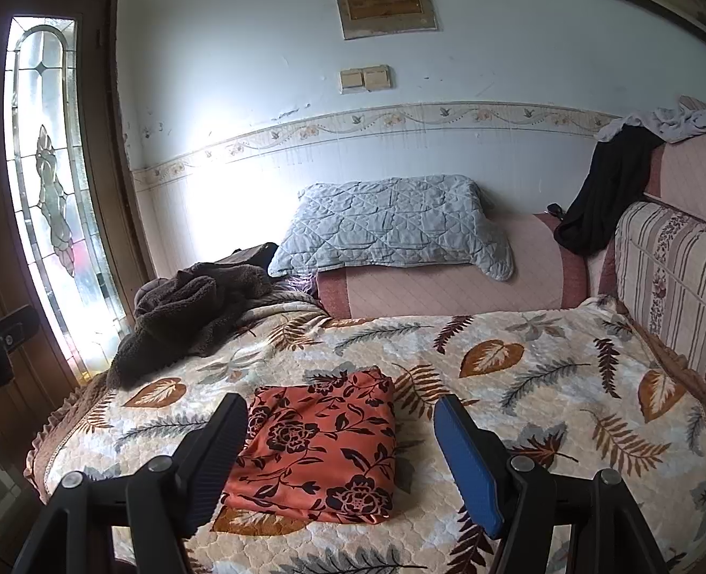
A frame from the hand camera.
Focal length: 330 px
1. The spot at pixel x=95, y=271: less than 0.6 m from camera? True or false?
false
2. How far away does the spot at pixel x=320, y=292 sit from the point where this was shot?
The spot at pixel x=320, y=292 sits about 98.6 cm away.
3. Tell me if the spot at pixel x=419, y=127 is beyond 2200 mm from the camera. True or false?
false
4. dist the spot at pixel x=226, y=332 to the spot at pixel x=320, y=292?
30.5 cm or so.
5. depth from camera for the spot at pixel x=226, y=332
I'd estimate 83.5 cm.
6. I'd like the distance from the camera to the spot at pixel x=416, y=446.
46.2 cm.
